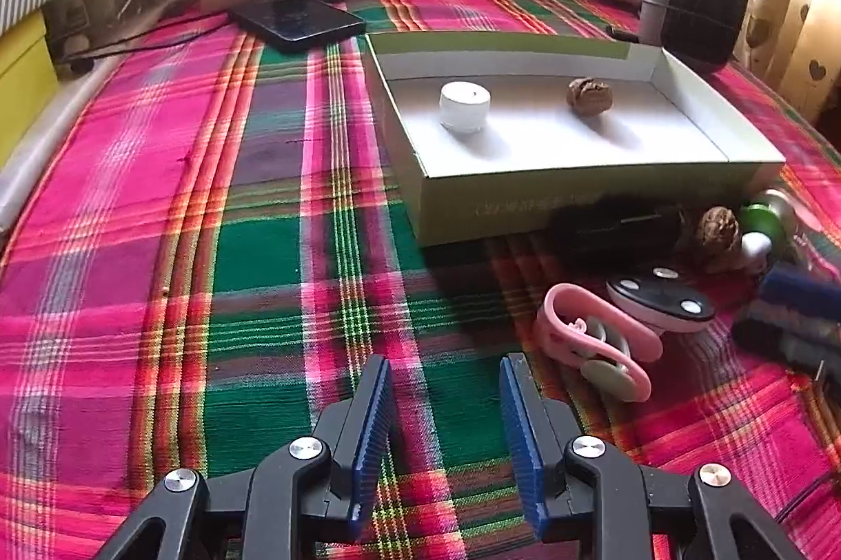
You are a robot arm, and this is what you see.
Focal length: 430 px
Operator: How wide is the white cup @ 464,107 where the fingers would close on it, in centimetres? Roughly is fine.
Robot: Approximately 3 centimetres.
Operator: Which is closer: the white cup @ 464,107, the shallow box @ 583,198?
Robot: The shallow box.
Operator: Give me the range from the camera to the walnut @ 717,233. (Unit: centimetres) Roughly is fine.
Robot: Approximately 16 centimetres.
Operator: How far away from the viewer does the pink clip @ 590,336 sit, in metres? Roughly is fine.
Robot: Approximately 0.14 metres.
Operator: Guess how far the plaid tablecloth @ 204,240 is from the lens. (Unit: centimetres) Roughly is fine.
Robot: Approximately 16 centimetres.
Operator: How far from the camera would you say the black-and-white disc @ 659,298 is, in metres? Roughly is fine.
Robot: Approximately 0.14 metres.
